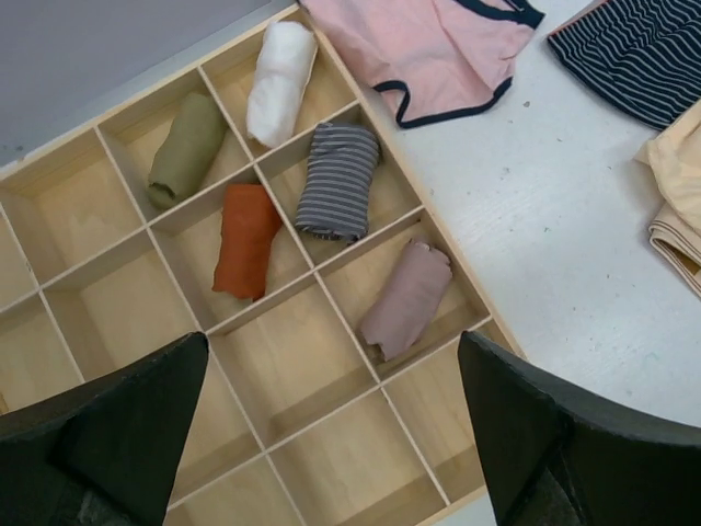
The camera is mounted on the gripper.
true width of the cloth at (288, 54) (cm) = 4.7
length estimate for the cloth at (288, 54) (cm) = 11.2
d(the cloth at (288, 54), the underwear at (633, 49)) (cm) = 32.9
